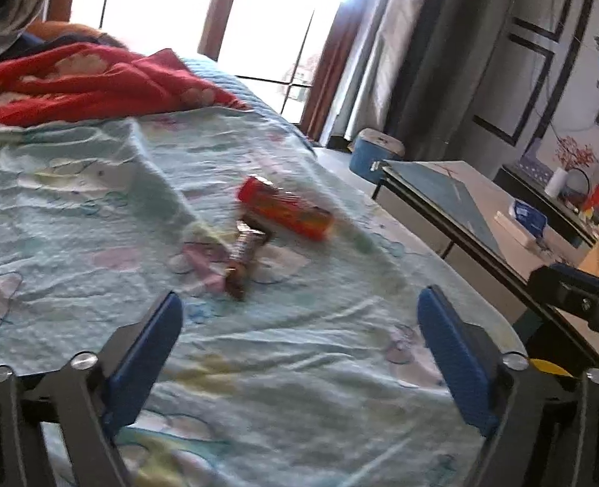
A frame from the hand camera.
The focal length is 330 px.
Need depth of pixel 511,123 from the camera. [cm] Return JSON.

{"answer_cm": 196}

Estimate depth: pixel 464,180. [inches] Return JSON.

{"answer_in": 45}

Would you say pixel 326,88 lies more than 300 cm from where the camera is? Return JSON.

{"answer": false}

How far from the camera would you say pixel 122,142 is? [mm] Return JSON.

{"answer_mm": 314}

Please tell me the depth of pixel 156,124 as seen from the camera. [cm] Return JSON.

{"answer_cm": 40}

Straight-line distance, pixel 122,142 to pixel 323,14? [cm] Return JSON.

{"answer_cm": 186}

